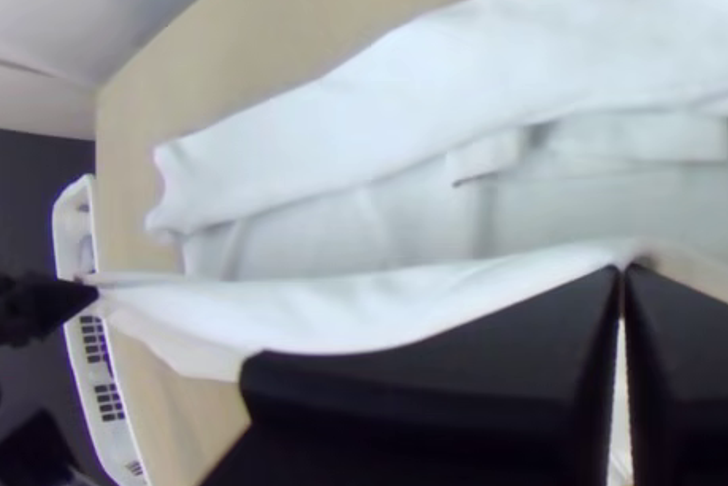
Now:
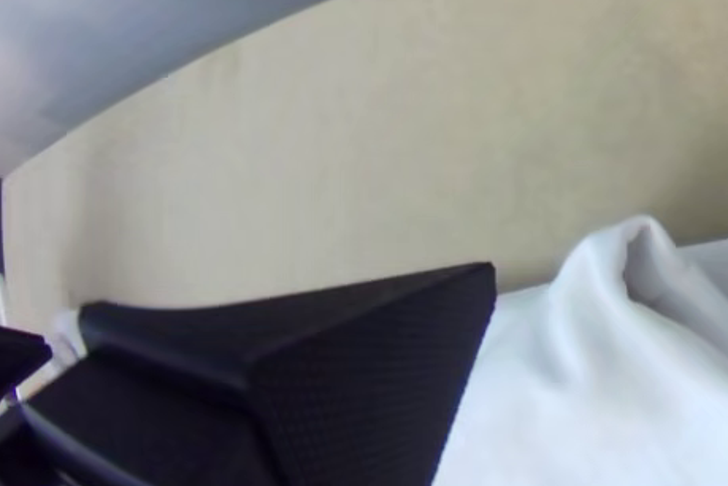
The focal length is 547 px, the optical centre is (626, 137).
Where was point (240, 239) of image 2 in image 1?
[331, 20]
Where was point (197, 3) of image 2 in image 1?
out of view
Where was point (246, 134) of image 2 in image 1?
out of view
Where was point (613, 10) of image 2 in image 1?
out of view
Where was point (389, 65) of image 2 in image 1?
out of view
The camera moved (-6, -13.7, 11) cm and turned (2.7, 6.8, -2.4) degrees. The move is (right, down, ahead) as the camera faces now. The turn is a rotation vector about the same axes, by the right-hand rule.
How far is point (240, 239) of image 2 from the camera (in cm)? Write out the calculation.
Match in image 1: (331, 20)
Lens distortion: too large to triangulate
Depth by eye ≈ 23.3 cm
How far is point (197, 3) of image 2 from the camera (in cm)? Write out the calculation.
Match in image 1: out of view, so can't triangulate
Depth by eye ≈ 38.1 cm
